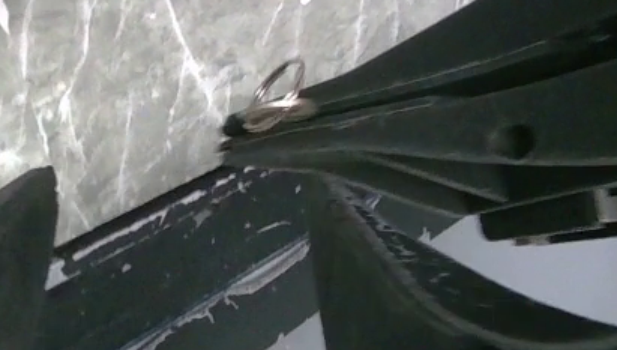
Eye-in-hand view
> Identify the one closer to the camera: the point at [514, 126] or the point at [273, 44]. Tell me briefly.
The point at [514, 126] is the nearer one.
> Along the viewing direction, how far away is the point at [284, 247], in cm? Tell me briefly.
Roughly 39.8cm from the viewpoint.
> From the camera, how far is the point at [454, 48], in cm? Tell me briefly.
Roughly 15.8cm from the viewpoint.
